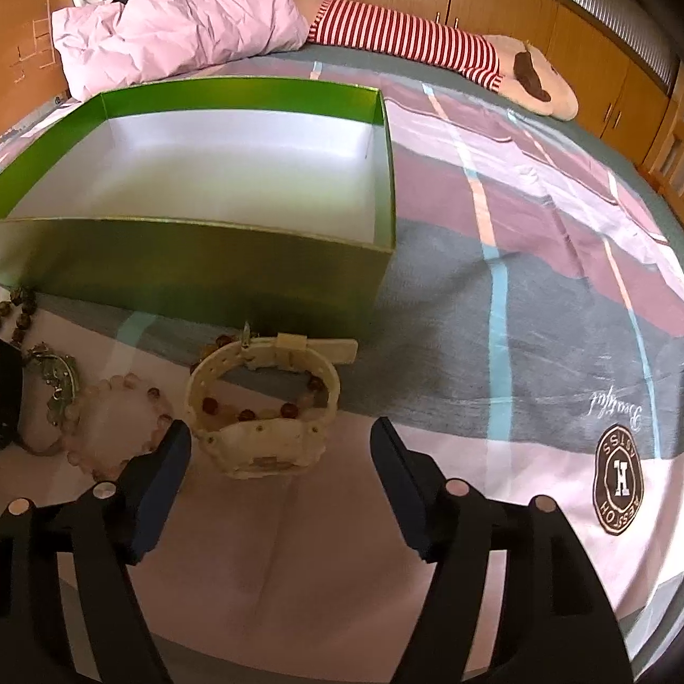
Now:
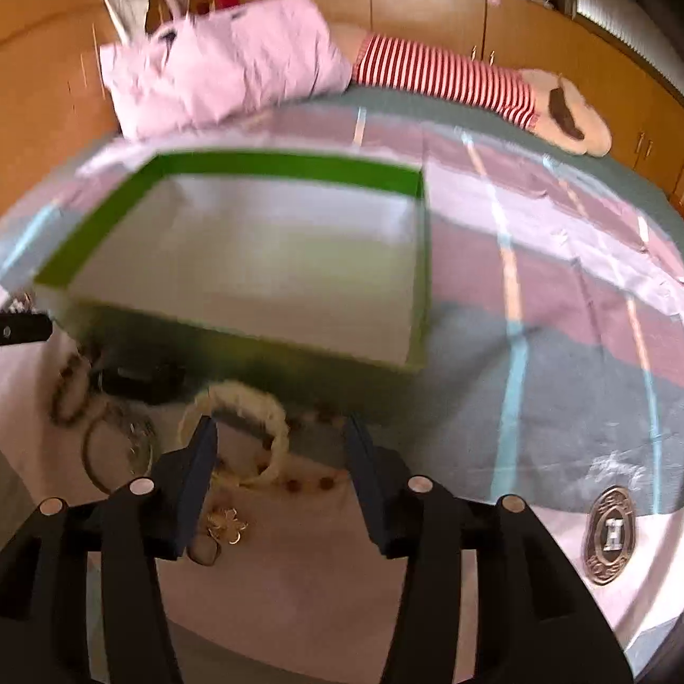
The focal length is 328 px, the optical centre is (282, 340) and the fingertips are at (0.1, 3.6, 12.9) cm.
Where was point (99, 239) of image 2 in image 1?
[34, 181]
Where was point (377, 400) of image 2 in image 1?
[346, 308]
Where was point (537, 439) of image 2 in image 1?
[531, 368]
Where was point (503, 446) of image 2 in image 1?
[495, 373]
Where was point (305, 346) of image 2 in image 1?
[259, 227]
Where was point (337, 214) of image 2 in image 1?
[290, 142]
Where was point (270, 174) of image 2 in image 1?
[219, 104]
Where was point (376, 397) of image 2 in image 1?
[345, 305]
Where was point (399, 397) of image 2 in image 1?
[371, 303]
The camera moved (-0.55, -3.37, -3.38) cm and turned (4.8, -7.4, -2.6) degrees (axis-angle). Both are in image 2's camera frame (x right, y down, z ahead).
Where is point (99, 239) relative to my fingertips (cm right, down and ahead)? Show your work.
Same point in image 1: (34, 181)
Lens distortion: too large to triangulate
Estimated depth ≈ 26.2 cm
Right of the camera ≈ -17.2 cm
Down from the camera ≈ -9.5 cm
Offset = (right, down, depth) − fingertips = (-17.2, -9.5, 26.2) − (0.1, 3.6, 12.9) = (-17.3, -13.1, 13.3) cm
Would the fingertips close on that exact spot? no
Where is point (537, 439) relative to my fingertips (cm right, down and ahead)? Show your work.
Same point in image 1: (531, 368)
Lens distortion: too large to triangulate
Estimated depth ≈ 17.2 cm
Right of the camera ≈ 18.1 cm
Down from the camera ≈ 7.1 cm
Offset = (right, down, depth) − fingertips = (18.1, 7.1, 17.2) − (0.1, 3.6, 12.9) = (18.0, 3.5, 4.3) cm
Would the fingertips close on that exact spot? no
